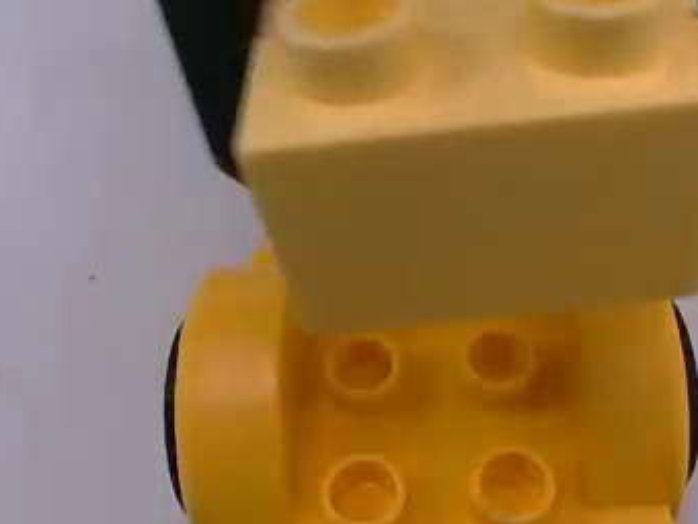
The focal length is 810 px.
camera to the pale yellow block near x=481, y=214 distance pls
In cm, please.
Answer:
It's about 5.5cm away.
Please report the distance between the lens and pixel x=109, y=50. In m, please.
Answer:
About 0.178m.
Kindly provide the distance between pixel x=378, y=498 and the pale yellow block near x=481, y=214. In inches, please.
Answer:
Somewhere around 1.6in.
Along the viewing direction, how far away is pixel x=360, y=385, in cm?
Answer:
Maybe 9.3cm.
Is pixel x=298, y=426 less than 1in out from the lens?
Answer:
No.
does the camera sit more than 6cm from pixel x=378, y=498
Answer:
Yes.
